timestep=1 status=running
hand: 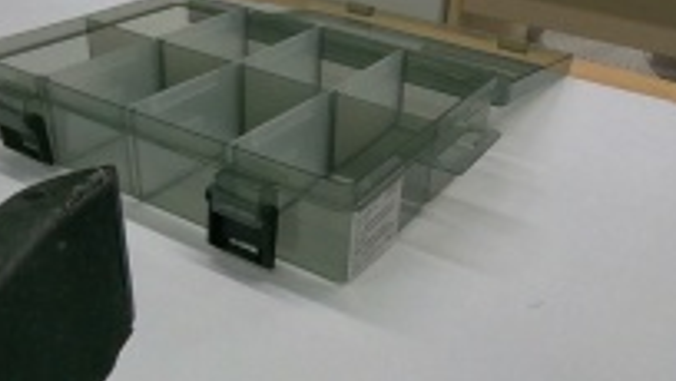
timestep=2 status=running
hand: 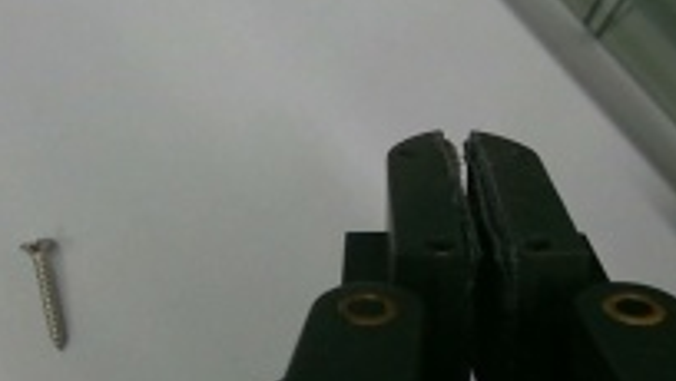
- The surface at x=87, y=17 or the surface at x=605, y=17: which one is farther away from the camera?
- the surface at x=87, y=17
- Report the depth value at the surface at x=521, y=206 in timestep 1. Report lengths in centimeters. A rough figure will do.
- 29cm
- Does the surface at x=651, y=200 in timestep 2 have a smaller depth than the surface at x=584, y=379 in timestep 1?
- yes
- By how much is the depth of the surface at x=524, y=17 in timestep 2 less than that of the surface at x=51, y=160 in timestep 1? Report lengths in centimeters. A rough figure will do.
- 14cm
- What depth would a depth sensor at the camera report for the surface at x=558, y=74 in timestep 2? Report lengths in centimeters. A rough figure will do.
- 16cm
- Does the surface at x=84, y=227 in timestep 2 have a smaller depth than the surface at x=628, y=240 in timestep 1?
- yes
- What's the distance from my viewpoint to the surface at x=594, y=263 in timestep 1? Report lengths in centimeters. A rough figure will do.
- 26cm
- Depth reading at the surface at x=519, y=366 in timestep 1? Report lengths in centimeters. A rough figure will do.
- 22cm
